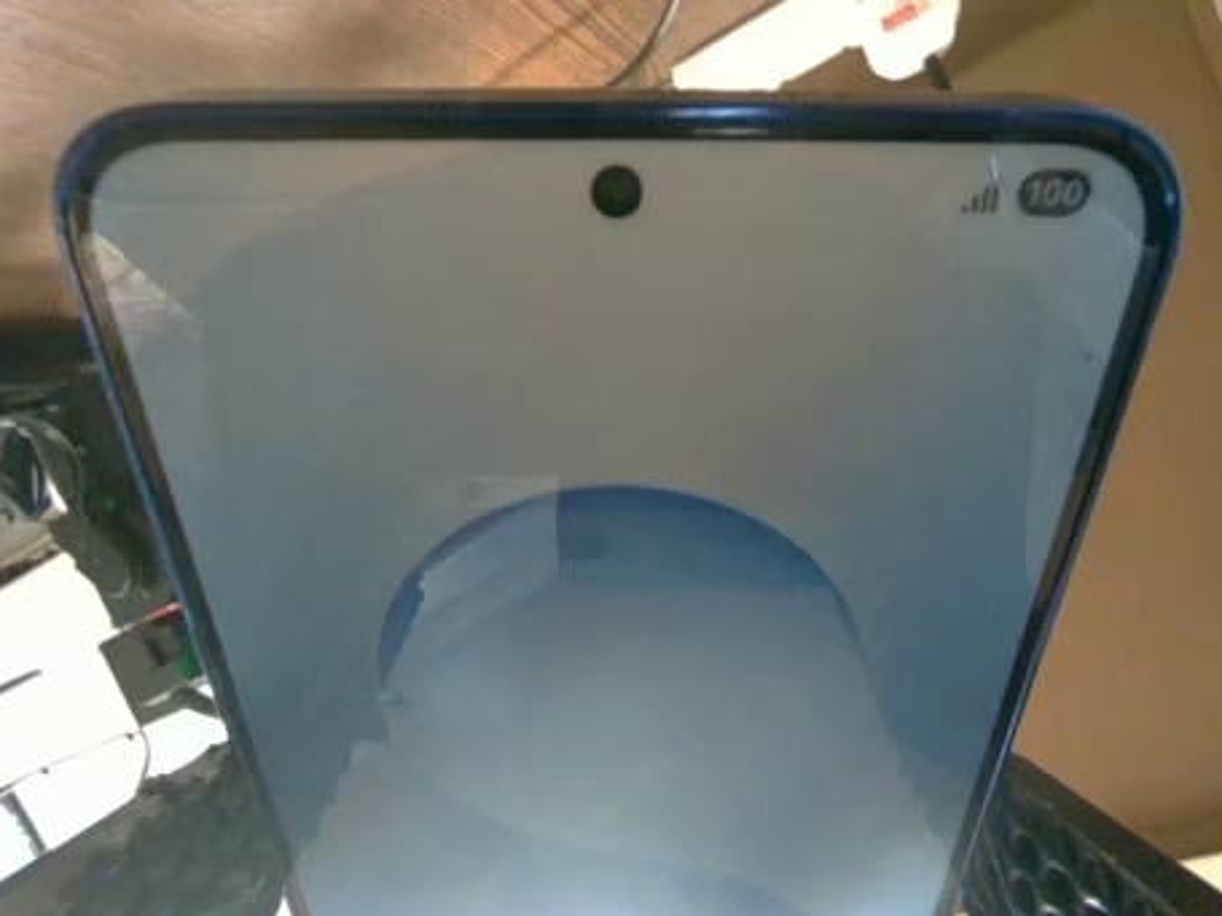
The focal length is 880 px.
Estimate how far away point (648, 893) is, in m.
0.092
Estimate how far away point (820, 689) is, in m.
0.078
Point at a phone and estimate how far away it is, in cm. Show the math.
Pixel: (619, 388)
Opposite edges: (160, 526), (1078, 533)
Span in pixels = sqrt((1078 - 160)^2 + (533 - 526)^2) = 918 px
Physical span ≈ 7.4 cm
Distance = focal length * physical span / span in pixels = 880 * 7.4 / 918 = 7.1 cm
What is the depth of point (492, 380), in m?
0.064
